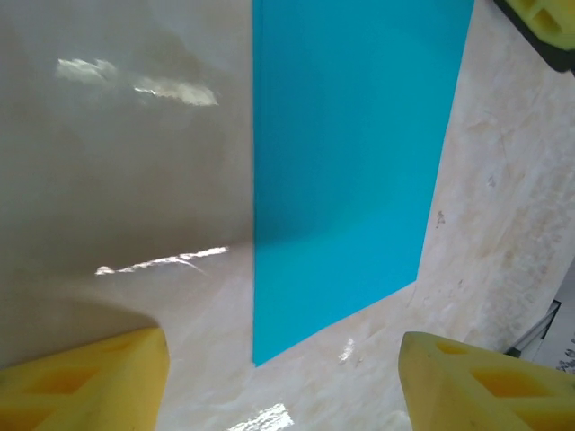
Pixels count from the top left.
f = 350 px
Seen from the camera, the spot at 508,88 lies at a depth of 17.3 centimetres.
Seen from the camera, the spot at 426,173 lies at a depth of 15.1 centimetres.
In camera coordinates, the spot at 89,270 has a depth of 7.6 centimetres.
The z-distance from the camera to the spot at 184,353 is 10.2 centimetres.
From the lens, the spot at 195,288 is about 9.6 centimetres away.
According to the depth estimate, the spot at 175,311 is 9.5 centimetres from the camera.
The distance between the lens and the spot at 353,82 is 10.5 centimetres.
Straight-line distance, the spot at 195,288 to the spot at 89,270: 2.8 centimetres.
